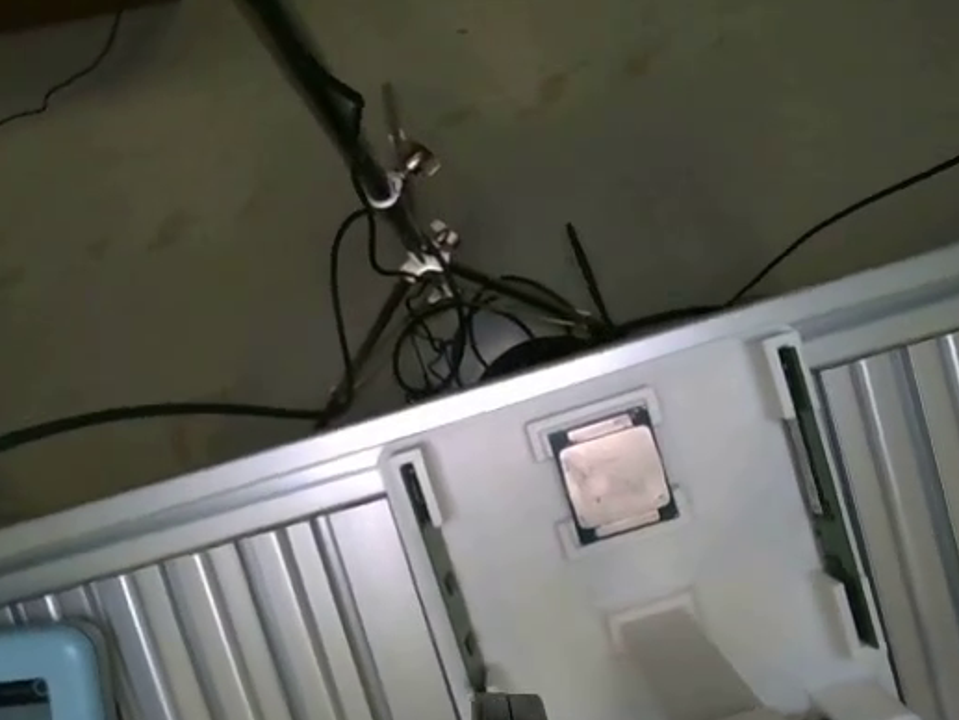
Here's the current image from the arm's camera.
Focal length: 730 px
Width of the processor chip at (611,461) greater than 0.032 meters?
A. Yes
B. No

A

